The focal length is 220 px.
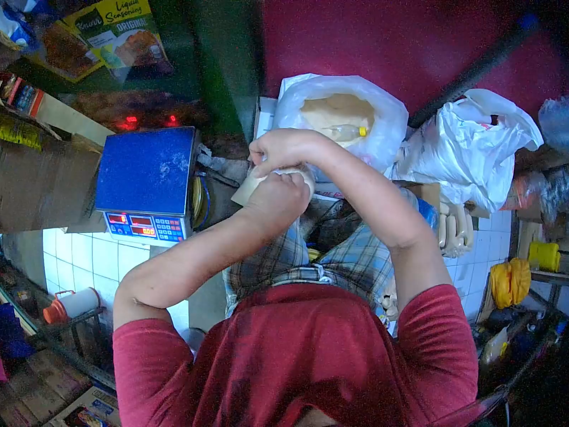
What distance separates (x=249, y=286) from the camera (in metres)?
0.425

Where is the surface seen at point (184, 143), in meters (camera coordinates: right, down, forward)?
(-0.241, -0.172, 0.473)

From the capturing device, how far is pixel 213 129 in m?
0.606

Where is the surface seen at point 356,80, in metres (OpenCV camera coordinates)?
(0.201, -0.343, 0.473)

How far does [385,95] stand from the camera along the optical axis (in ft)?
1.602

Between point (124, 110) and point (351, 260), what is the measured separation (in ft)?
2.527

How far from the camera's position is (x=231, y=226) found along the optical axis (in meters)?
0.273

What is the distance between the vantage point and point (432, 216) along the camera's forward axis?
23.50 inches

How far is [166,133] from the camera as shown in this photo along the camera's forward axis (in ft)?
1.558

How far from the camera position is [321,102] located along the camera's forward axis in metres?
0.642

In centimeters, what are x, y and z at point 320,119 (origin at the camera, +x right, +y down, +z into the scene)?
(13.0, -32.2, 70.1)

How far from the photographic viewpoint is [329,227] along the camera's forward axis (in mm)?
787

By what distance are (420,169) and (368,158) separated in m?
0.310

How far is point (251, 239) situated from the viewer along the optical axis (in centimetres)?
27.4
